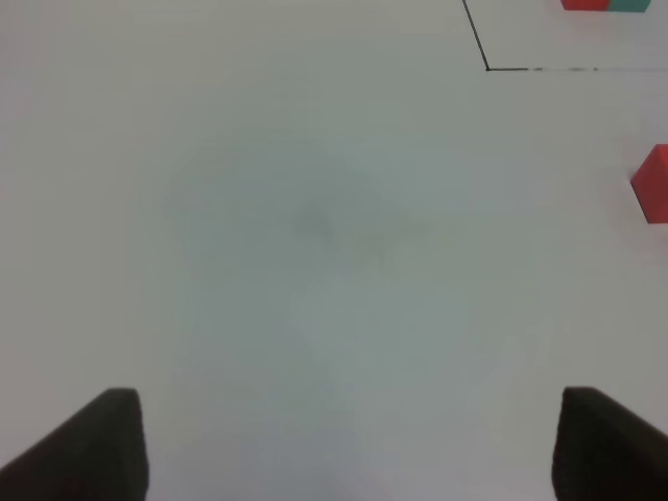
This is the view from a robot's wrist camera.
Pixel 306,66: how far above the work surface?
~0.0 centimetres
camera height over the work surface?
~34.6 centimetres
